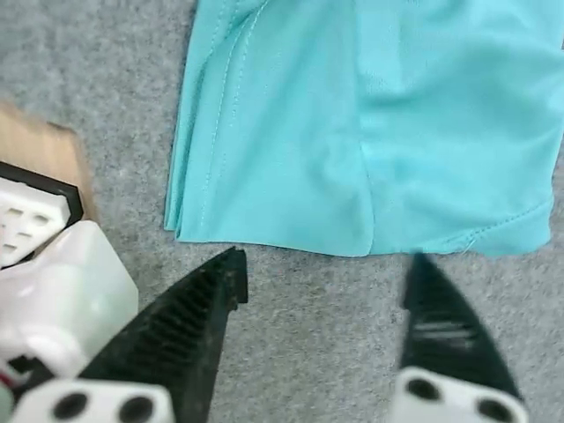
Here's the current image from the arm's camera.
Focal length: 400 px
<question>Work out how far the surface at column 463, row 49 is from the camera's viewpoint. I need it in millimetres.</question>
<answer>207 mm.</answer>
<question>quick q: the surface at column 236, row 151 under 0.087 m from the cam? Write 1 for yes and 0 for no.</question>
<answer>0</answer>
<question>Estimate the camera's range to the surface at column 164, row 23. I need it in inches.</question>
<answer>6 in.</answer>
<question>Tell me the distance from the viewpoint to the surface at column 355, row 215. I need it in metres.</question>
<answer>0.22 m.</answer>
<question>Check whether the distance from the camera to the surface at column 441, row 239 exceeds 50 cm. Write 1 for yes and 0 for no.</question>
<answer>0</answer>
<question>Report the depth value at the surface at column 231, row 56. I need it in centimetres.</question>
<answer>18 cm.</answer>
